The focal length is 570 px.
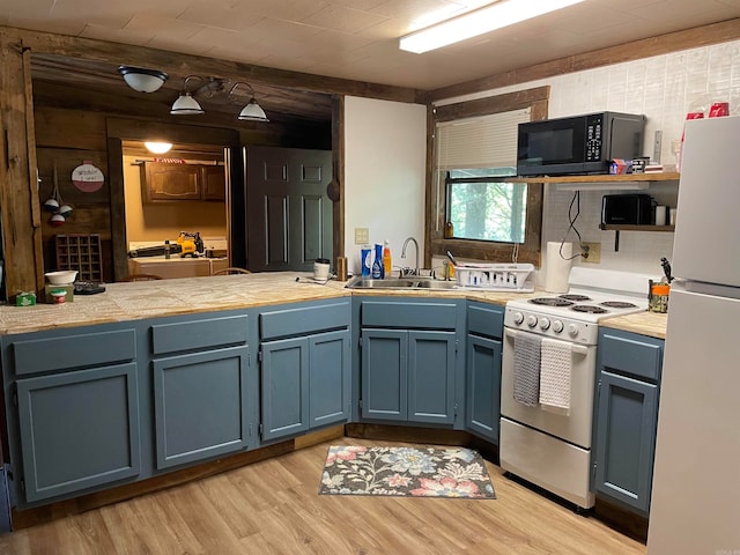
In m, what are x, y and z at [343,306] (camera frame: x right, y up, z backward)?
(-0.15, -0.17, -3.28)

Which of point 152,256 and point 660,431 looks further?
point 152,256

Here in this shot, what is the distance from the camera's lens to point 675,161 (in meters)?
2.79

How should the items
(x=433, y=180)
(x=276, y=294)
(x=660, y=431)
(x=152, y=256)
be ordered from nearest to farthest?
(x=660, y=431) < (x=276, y=294) < (x=433, y=180) < (x=152, y=256)

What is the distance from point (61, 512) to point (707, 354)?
2.75 meters

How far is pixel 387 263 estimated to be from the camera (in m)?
3.84

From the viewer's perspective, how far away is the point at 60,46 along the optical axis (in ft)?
9.20

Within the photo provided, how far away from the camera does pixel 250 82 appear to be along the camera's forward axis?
340 cm

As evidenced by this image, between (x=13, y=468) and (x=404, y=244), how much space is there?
2706 mm

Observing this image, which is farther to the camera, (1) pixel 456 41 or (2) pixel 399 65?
(2) pixel 399 65

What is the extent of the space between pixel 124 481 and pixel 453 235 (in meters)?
2.61

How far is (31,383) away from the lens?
7.77 feet

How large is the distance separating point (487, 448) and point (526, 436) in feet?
1.57

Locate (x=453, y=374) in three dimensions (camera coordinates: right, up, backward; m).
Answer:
(0.48, -0.56, -3.25)

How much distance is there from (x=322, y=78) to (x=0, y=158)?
188 cm

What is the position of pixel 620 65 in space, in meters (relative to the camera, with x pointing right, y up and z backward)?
(1.33, 1.12, -3.00)

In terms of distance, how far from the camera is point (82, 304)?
9.22 feet

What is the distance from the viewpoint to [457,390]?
3256 mm

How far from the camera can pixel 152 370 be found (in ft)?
8.73

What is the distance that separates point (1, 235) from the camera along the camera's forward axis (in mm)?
2736

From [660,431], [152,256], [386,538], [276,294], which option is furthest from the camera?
[152,256]

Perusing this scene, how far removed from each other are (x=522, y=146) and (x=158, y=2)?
1.94m
